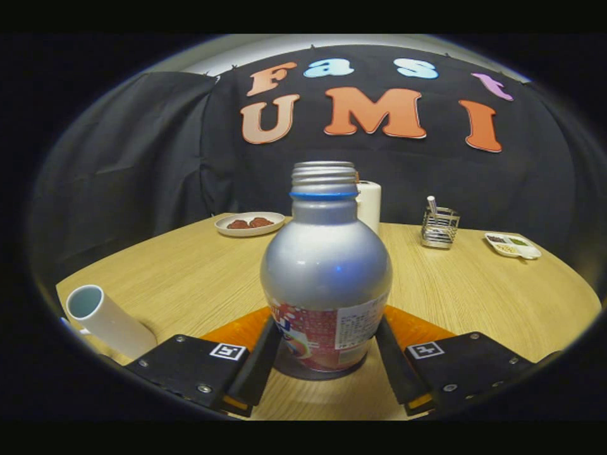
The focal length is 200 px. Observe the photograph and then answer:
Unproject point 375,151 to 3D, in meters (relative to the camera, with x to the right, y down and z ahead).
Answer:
(0.242, -0.302, 0.627)

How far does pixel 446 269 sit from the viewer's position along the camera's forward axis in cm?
30.9

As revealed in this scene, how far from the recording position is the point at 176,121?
750 mm

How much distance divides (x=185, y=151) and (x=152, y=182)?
9.93 inches

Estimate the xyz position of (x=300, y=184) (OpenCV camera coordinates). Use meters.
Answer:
(-0.002, -0.024, 0.096)

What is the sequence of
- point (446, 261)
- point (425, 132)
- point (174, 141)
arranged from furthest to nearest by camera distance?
1. point (174, 141)
2. point (425, 132)
3. point (446, 261)

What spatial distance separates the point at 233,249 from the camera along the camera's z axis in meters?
0.499

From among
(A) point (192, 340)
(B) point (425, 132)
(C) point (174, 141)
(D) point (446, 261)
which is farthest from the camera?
(C) point (174, 141)

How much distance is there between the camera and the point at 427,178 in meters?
0.575

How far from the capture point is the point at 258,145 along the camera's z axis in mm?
807

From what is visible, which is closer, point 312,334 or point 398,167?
point 312,334

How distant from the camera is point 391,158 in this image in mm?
609

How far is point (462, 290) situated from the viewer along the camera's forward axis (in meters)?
0.236

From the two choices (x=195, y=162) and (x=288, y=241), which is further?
(x=195, y=162)

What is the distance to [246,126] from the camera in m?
0.801

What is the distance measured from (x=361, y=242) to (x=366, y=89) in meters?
0.774

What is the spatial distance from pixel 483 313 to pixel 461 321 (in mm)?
47

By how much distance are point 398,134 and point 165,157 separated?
1040 mm

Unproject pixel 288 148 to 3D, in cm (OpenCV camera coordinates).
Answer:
(-6.7, -36.0, 75.7)

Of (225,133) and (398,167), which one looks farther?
(225,133)

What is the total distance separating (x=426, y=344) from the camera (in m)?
0.068

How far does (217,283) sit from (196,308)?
8.8cm

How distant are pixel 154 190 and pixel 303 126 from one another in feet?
2.580
